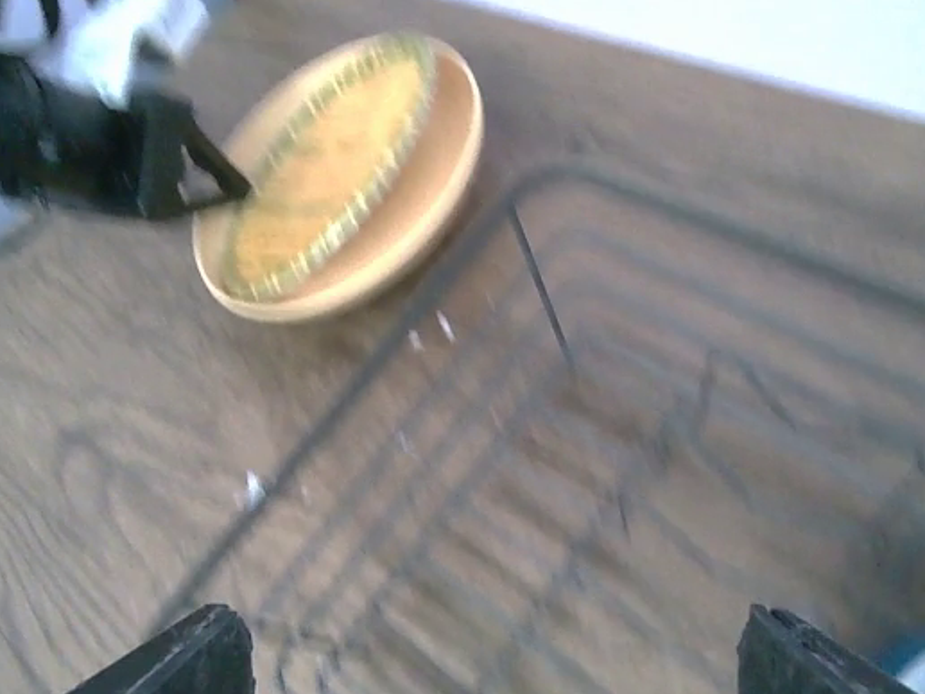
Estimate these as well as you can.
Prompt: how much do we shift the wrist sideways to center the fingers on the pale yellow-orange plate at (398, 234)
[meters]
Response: left 0.051 m

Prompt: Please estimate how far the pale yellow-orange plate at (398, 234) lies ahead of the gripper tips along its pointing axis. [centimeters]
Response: about 30.4 cm

